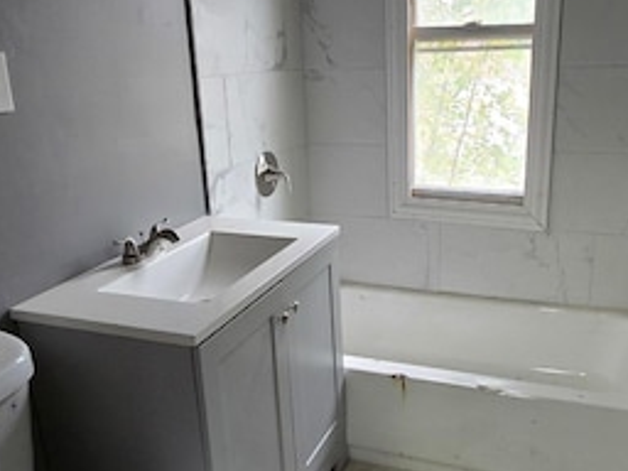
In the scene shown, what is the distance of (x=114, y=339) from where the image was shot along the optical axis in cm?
132

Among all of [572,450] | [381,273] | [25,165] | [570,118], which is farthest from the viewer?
[381,273]

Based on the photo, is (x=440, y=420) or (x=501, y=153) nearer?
(x=440, y=420)

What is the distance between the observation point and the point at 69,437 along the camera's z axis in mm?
1450

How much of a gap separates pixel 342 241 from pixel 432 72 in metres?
0.83

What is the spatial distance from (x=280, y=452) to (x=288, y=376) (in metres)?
0.20

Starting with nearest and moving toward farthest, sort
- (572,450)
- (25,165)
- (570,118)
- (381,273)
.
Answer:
(25,165) < (572,450) < (570,118) < (381,273)

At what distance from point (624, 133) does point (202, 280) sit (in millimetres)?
1535

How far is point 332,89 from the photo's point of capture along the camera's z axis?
262 centimetres

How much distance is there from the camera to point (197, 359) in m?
1.27

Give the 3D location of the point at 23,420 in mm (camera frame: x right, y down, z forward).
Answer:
(-536, 346, 1234)

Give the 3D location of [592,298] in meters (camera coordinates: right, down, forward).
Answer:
(1.09, 0.25, 2.45)

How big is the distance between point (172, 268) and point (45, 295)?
1.20 feet

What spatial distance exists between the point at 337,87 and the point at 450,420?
4.51 feet

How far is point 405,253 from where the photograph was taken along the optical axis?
274cm

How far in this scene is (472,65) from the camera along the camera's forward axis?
242 cm

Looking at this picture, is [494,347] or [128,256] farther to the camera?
[494,347]

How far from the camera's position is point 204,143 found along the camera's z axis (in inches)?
79.8

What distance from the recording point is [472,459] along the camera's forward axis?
198 cm

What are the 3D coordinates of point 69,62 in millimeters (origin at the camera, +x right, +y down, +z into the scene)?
(-554, -395, 1525)

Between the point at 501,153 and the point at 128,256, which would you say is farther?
the point at 501,153

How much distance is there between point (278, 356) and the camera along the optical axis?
1576 mm

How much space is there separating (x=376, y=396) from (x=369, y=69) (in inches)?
49.8
